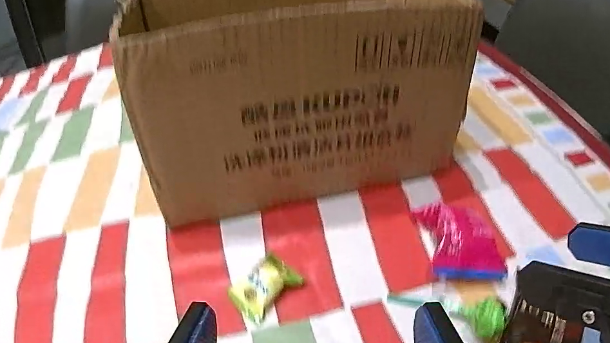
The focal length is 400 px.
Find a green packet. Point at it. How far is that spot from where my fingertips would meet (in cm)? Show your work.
Where the fingertips would meet: at (313, 312), depth ≈ 13.1 cm
Green packet: at (253, 294), depth ≈ 24.1 cm
Ahead = object depth − fingertip depth = 24.1 − 13.1 = 11.0 cm
Right of the fingertips ≈ -3.8 cm
Down from the fingertips ≈ 1.9 cm
Total distance = √(ahead² + right² + down²) = √(11.0² + (-3.8)² + 1.9²) = 11.8 cm
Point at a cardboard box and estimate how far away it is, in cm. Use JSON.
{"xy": [288, 82], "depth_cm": 22.3}
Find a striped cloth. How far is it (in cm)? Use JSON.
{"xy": [24, 265], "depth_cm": 26.2}
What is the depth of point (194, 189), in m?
0.262
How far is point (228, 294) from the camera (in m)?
0.249
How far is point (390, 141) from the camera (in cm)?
28.0
